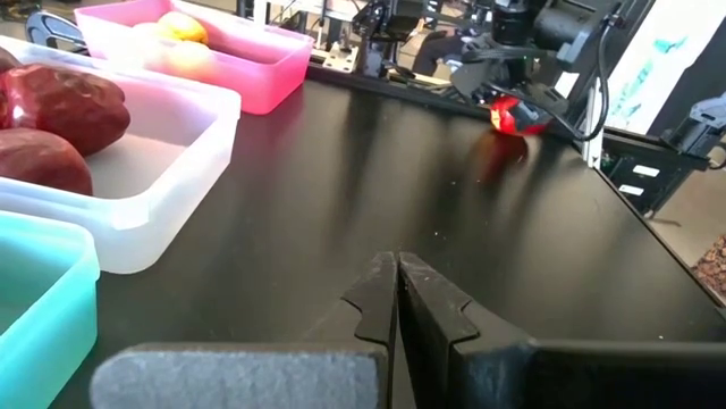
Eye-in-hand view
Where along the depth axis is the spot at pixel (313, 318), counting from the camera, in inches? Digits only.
9.6
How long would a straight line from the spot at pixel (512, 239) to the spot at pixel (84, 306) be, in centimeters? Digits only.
34.1
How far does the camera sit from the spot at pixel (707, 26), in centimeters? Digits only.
214.7
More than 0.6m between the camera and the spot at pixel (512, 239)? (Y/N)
N
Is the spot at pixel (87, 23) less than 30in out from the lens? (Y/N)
Y
